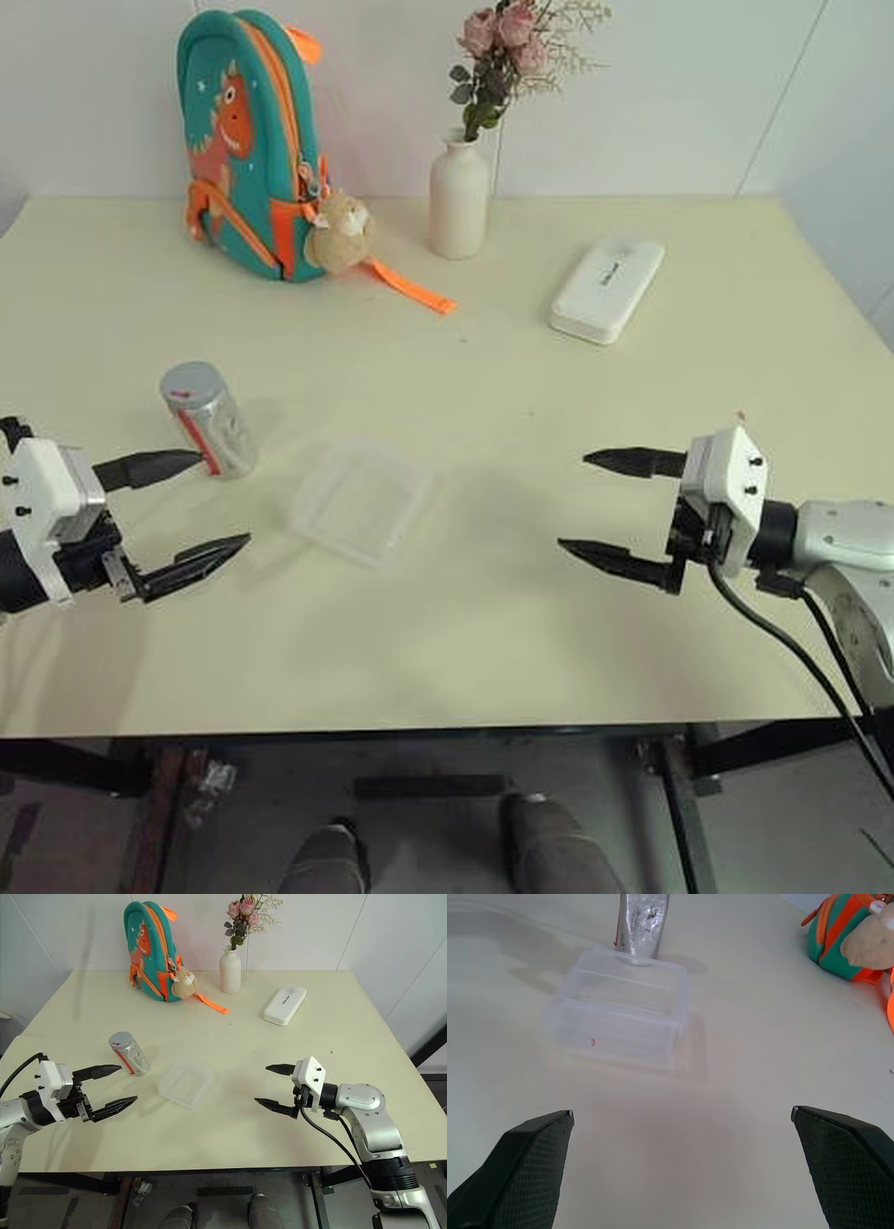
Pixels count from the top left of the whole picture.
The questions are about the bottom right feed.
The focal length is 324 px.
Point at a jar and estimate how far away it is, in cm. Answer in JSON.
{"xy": [642, 919], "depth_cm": 35.3}
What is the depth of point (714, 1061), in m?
0.294
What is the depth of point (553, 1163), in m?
0.085
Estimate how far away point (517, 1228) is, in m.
0.063
